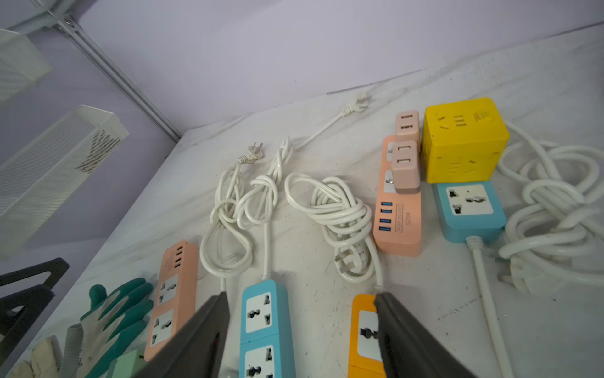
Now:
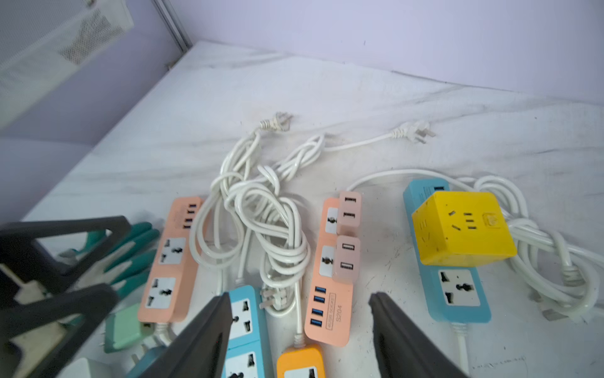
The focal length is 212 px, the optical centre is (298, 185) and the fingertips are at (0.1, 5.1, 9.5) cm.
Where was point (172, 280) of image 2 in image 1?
[170, 312]
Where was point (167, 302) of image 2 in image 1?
[169, 332]
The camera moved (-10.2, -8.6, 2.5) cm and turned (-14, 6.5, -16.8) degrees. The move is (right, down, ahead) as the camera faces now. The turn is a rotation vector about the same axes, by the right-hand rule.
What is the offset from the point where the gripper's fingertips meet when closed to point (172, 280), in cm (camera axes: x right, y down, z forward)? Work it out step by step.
Same point in image 1: (170, 312)
Lens distortion: small
With the camera's turn undone = (170, 312) rotated by (14, -6.5, 16.8) degrees = (124, 214)
Shift in y = 214 - 280 = -66 px
Pixels from centre = 214 - 185 = 29 px
Depth = (focal length * move down - pixels from centre * move ahead) / shift = (212 * (-8.6) - 29 * 2.5) / (-66) = (-1823.2 - 72.5) / (-66) = -1895.7 / (-66) = 28.7 cm
Right of the camera ≈ -17.2 cm
Down from the camera ≈ 12.0 cm
From the fingertips = (right, down, depth) - fingertips = (-17.2, 12.0, 28.7) - (0.1, 5.1, 9.5) = (-17.3, 6.9, 19.2) cm
Between the fingers? no
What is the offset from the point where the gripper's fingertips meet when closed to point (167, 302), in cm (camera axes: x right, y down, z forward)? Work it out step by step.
Same point in image 1: (169, 332)
Lens distortion: small
With the camera's turn undone = (169, 332) rotated by (14, -6.5, 16.8) degrees = (121, 231)
Shift in y = 231 - 302 = -71 px
Pixels from centre = 231 - 185 = 46 px
Depth = (focal length * move down - pixels from centre * move ahead) / shift = (212 * (-8.6) - 46 * 2.5) / (-71) = (-1823.2 - 115) / (-71) = -1938.2 / (-71) = 27.3 cm
Right of the camera ≈ -16.9 cm
Down from the camera ≈ 14.1 cm
From the fingertips = (right, down, depth) - fingertips = (-16.9, 14.1, 27.3) - (0.1, 5.1, 9.5) = (-17.0, 9.0, 17.8) cm
Between the fingers? no
